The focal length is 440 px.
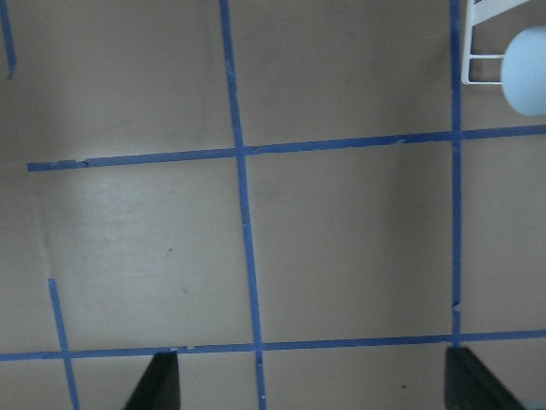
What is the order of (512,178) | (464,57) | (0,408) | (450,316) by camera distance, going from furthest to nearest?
(0,408), (450,316), (512,178), (464,57)

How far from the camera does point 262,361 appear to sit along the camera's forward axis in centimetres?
54.2

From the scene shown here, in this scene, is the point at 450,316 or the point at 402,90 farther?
the point at 450,316

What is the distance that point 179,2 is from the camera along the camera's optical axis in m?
0.464

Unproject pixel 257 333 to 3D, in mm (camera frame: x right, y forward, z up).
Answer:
(-19, 535, -156)

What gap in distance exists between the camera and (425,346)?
1.723 ft

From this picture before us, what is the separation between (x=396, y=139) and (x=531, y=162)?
0.487 ft

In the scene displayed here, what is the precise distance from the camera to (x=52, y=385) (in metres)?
0.568

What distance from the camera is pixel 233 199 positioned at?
0.504 metres

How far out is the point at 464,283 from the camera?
1.661 feet

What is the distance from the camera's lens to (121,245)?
52.4 cm

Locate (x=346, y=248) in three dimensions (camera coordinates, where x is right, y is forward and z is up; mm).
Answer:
(86, 507, -50)

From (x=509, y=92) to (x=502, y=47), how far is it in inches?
4.25

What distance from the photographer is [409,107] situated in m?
0.471

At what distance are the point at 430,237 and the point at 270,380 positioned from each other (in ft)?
0.860

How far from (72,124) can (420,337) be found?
47.6 centimetres

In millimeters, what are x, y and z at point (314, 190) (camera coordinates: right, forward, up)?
(47, 496, 16)

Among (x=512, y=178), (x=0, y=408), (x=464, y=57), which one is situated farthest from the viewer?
(x=0, y=408)

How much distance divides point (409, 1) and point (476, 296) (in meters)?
0.336

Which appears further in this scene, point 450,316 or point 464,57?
point 450,316

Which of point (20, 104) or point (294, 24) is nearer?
point (294, 24)

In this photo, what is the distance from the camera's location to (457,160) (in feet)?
1.571

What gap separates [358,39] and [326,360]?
1.227ft
